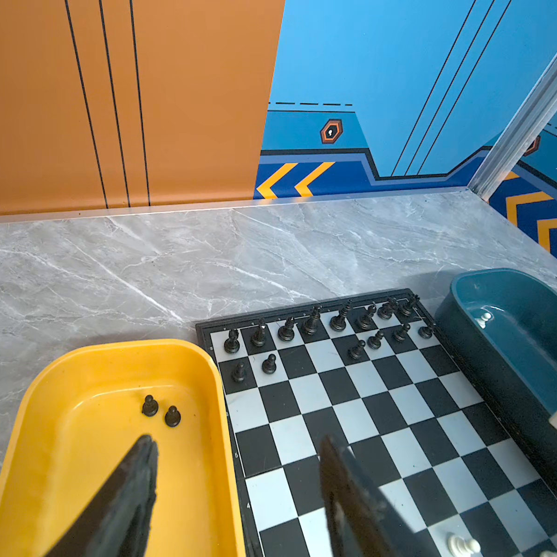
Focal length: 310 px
[INFO] forward gap from fingertips along the approach axis to the board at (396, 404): 17.9 cm.
[INFO] sideways alignment to the board: Right: 17.4 cm.
[INFO] the small black pawn at (232, 345) ahead of fingertips along the tool axis: 22.2 cm.
[INFO] fingertip-to-yellow tray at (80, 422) distance: 27.2 cm.
[INFO] lateral move to align with the small black pawn at (232, 345): Left: 0.3 cm.
